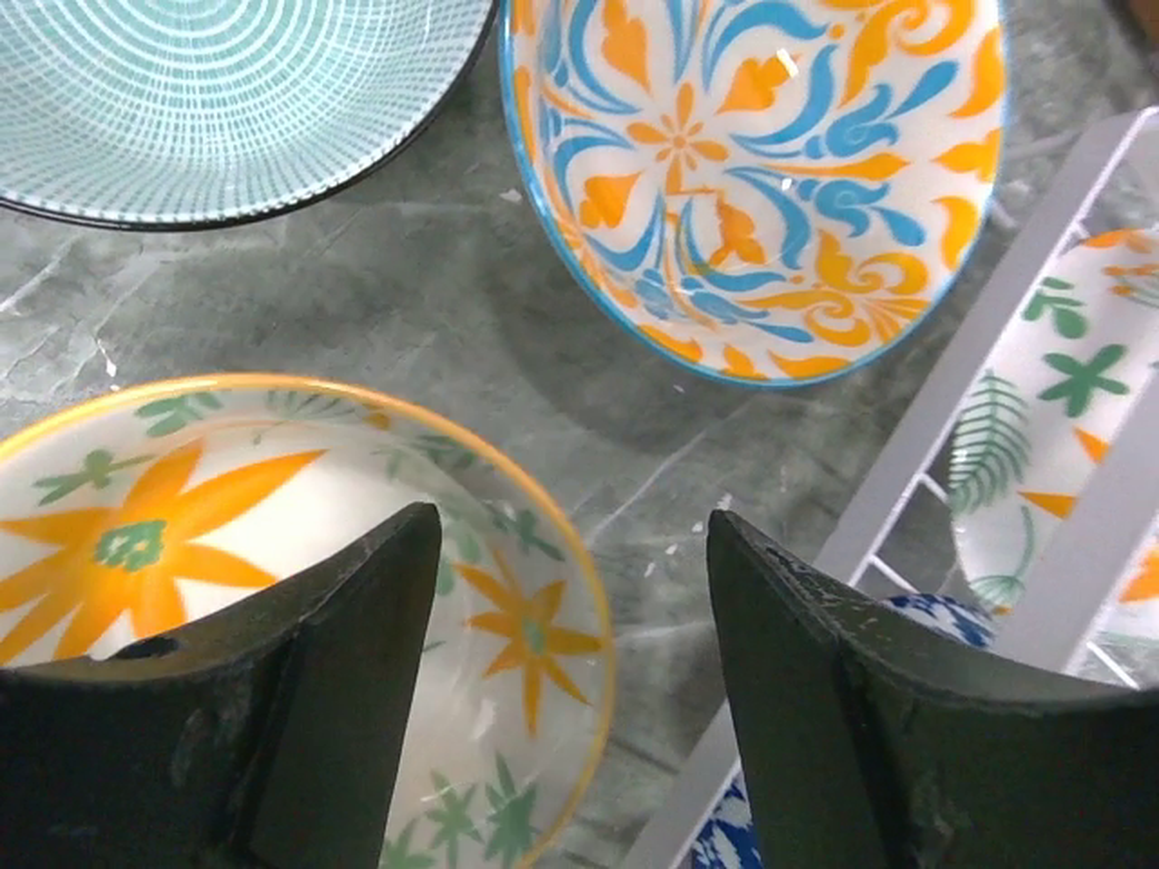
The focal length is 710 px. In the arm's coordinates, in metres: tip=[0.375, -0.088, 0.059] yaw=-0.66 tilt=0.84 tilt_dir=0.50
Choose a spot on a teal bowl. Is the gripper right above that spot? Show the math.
Teal bowl: pixel (154, 113)
Going straight down, the gripper lands at: (517, 490)
Error right in the picture ≈ -0.076 m
Error up in the picture ≈ 0.082 m
Picture right, in the arm's axes = (cos(yaw), sin(yaw)) = (cos(-0.66), sin(-0.66)) = (0.790, -0.613)
Picture up, in the arm's axes = (-sin(yaw), cos(yaw)) = (0.613, 0.790)
Move = error right × picture right + error up × picture up = -0.076 × (0.790, -0.613) + 0.082 × (0.613, 0.790) = (-0.010, 0.111) m
Target = tip + move = (0.375, -0.088) + (-0.010, 0.111) = (0.365, 0.023) m
Distance to move = √((-0.010)² + 0.111²) = 0.111 m
Lined up (within 0.02 m)? 0.111 ≥ 0.02, so no
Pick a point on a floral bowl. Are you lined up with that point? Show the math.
Floral bowl: pixel (757, 176)
Going straight down, the gripper lands at: (517, 490)
Error right in the picture ≈ 0.064 m
Error up in the picture ≈ 0.084 m
Picture right, in the arm's axes = (cos(yaw), sin(yaw)) = (cos(-0.66), sin(-0.66)) = (0.790, -0.613)
Picture up, in the arm's axes = (-sin(yaw), cos(yaw)) = (0.613, 0.790)
Move = error right × picture right + error up × picture up = 0.064 × (0.790, -0.613) + 0.084 × (0.613, 0.790) = (0.102, 0.027) m
Target = tip + move = (0.375, -0.088) + (0.102, 0.027) = (0.477, -0.061) m
Distance to move = √(0.102² + 0.027²) = 0.106 m
Lined up (within 0.02 m)? 0.106 ≥ 0.02, so no
